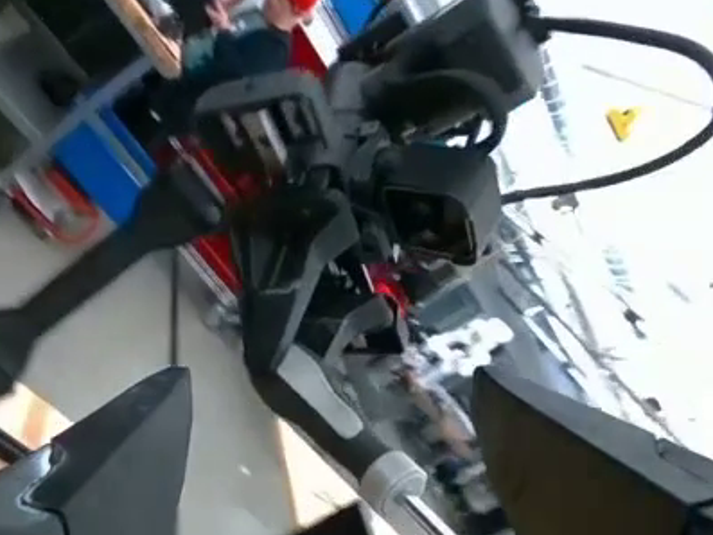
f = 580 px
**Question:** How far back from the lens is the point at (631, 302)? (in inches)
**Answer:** Depth: 194.8 in.

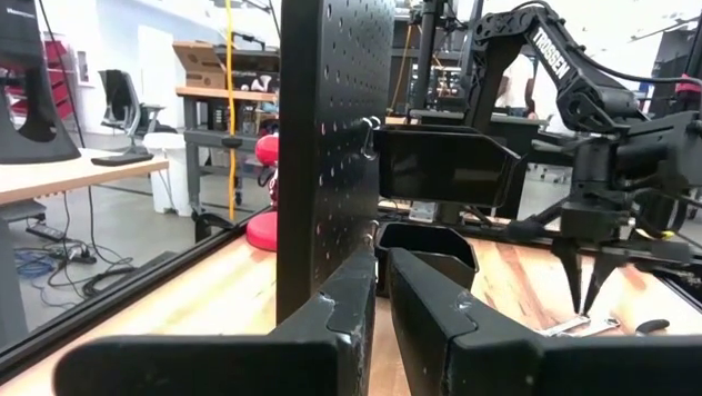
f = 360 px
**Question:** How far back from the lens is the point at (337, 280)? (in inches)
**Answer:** Depth: 3.1 in.

